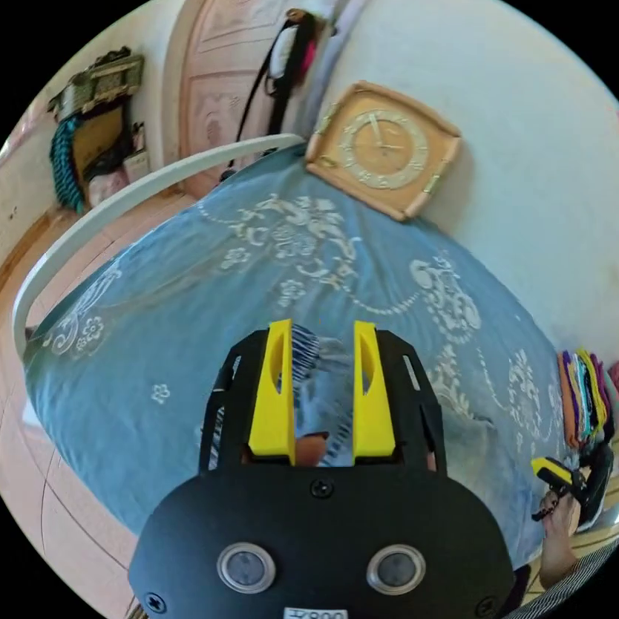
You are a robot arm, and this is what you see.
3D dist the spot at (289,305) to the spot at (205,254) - 8.5 inches
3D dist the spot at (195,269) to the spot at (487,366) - 31.6 inches
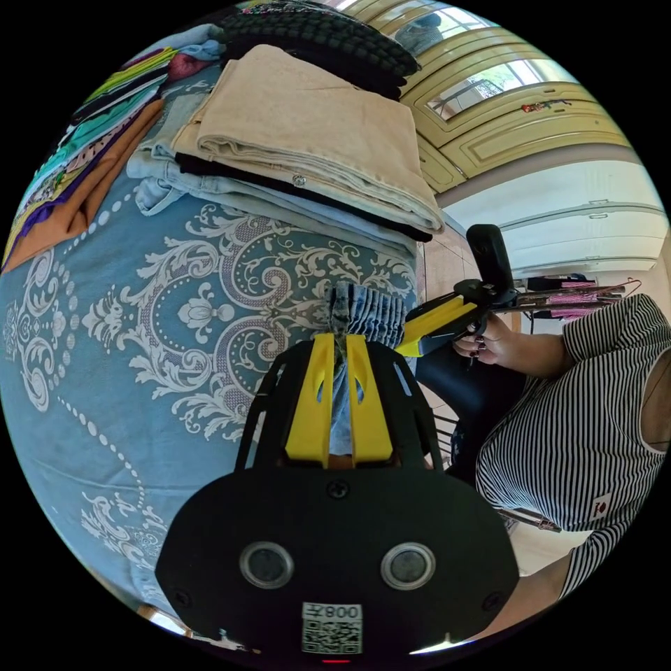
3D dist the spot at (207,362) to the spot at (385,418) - 10.1 inches
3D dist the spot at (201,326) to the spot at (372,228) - 12.4 inches
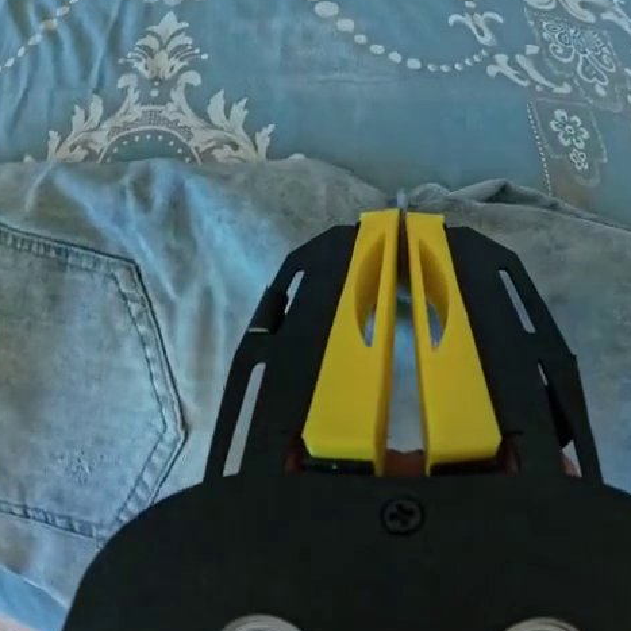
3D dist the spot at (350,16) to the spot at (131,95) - 9.1 inches
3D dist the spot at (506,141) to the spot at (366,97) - 5.4 inches
